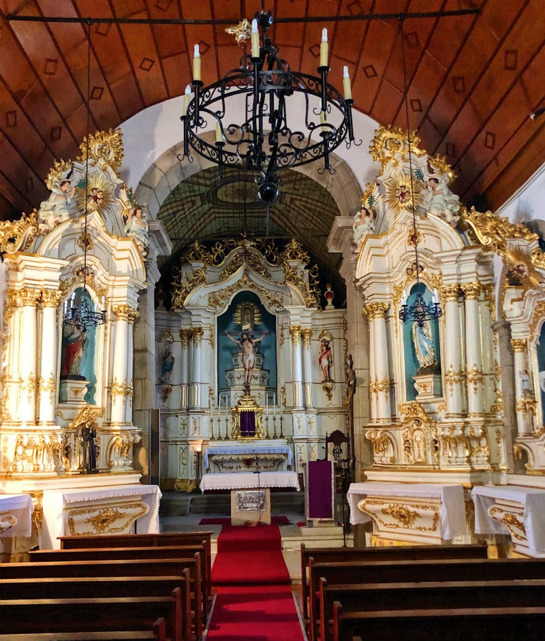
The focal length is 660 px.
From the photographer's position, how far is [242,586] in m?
7.54

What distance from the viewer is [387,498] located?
8508 mm

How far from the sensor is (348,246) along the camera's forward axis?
36.2 ft

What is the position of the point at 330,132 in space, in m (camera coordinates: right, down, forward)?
(0.48, -1.55, 5.43)

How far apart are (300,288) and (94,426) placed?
25.7 feet

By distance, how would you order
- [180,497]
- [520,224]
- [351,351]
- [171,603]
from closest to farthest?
[171,603] → [520,224] → [351,351] → [180,497]

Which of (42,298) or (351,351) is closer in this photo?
(42,298)

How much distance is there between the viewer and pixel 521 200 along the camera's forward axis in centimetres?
835

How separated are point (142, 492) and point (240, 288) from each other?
810 centimetres

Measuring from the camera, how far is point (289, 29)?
9.43 metres

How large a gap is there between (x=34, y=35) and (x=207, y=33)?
8.20 feet

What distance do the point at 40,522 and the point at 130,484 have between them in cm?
163

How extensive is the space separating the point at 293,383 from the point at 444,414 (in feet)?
23.3

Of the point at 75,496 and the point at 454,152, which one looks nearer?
the point at 75,496

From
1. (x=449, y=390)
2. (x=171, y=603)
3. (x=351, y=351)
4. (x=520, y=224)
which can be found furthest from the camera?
(x=351, y=351)

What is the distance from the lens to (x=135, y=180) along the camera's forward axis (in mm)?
10859

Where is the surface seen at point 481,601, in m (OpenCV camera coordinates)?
(1.26, 1.69, 3.96)

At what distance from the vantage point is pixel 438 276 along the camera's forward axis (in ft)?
29.8

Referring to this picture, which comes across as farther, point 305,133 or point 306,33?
point 305,133

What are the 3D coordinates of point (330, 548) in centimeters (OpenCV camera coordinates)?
(49, 192, 553)

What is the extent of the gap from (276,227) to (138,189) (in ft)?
22.9

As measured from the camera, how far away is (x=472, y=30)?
7840mm

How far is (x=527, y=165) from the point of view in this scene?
26.5 feet
